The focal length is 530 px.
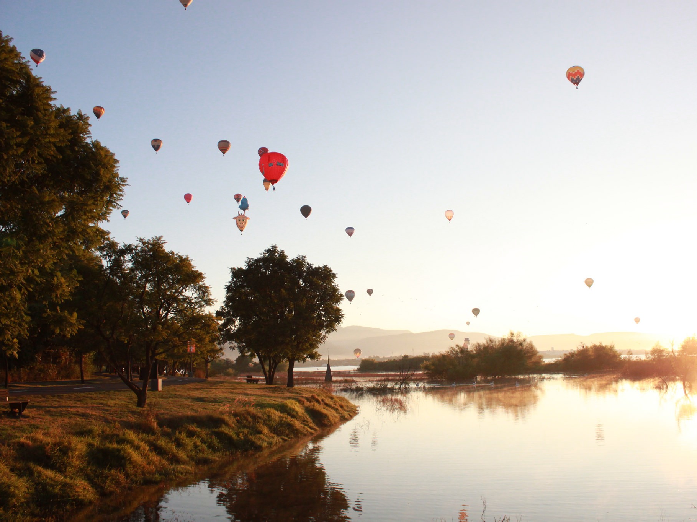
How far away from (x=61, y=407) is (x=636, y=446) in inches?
1001

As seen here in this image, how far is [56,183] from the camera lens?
62.6 feet

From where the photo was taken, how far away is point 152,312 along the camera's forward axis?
2512cm

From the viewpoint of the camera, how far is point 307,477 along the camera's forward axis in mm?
18841

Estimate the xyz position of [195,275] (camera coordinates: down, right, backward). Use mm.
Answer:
(681, -7326, -25638)

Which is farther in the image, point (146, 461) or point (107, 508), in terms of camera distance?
point (146, 461)

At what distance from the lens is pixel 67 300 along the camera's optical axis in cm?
2395

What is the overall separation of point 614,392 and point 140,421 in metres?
46.6

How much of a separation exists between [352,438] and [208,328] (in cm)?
969

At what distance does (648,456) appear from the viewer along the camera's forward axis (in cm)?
2160

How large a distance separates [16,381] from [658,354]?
75474 millimetres

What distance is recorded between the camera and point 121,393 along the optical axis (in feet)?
99.9

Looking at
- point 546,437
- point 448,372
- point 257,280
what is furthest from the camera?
point 448,372

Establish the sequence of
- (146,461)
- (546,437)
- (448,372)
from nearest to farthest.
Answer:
(146,461), (546,437), (448,372)

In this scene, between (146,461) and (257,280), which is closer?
(146,461)

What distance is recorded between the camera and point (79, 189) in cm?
1975

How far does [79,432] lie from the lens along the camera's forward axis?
17849 millimetres

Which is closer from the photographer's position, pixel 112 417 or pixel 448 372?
pixel 112 417

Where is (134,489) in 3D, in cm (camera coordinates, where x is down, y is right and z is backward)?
(707, -661, -1652)

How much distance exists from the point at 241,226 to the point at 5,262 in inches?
1342

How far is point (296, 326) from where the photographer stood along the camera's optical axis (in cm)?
4535

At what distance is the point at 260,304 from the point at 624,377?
2255 inches

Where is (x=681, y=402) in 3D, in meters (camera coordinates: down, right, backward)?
(11.17, 26.21, -40.95)
